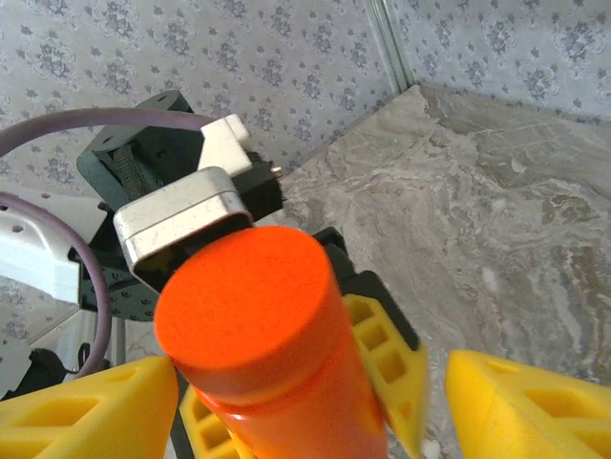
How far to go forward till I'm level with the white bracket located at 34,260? 14.1 centimetres.
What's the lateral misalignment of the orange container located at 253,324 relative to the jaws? 1.3 centimetres to the left.
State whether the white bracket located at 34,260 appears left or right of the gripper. Left.
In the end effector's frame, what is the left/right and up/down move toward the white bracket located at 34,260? 17.8 centimetres to the left and 4.9 centimetres down.
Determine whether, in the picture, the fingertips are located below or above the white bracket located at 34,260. Below.
